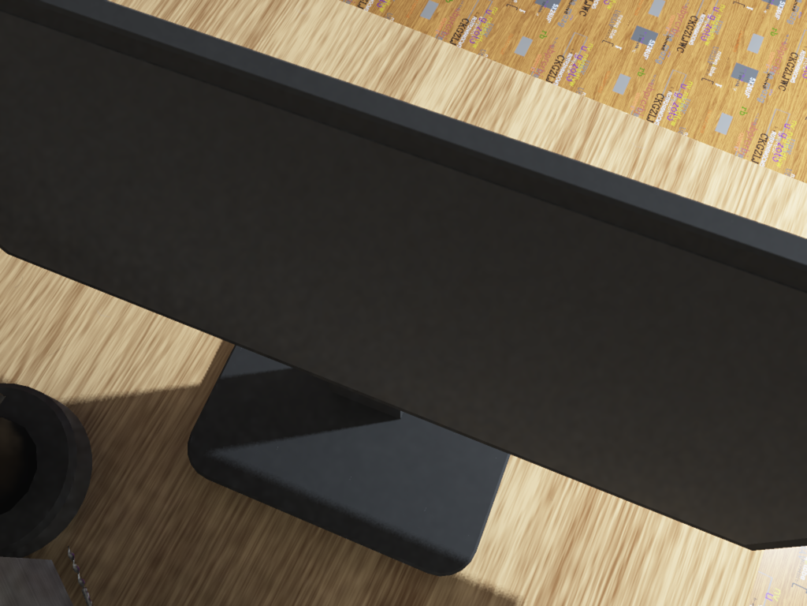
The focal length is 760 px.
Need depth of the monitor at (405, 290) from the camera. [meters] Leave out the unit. 0.272
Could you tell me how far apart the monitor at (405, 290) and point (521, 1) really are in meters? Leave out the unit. 1.394
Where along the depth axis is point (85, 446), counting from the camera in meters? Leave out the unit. 0.538
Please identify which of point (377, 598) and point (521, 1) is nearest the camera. point (377, 598)
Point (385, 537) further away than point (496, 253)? Yes.
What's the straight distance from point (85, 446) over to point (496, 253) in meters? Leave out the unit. 0.426
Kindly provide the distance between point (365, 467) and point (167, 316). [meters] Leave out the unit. 0.172
